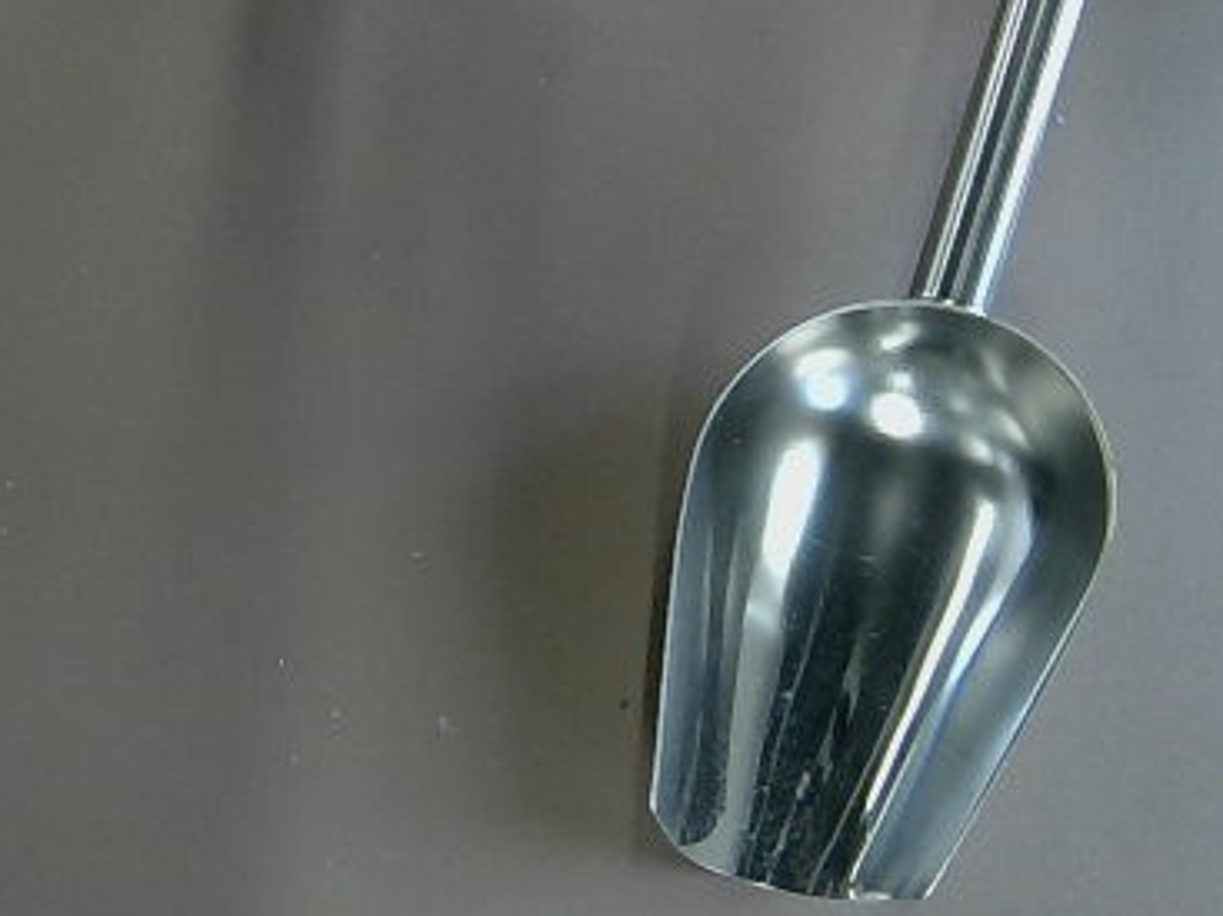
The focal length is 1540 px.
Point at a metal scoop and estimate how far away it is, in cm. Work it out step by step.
Location: (898, 477)
Edge pixels: (771, 345), (1112, 478)
Span in pixels = √((1112 - 771)² + (478 - 345)²) = 366 px
Actual span ≈ 8.3 cm
Depth = focal length · actual span / span in pixels = 1540 · 8.3 / 366 = 34.9 cm
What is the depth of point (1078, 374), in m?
0.40
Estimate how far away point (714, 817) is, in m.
0.37
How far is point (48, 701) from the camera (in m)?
0.39
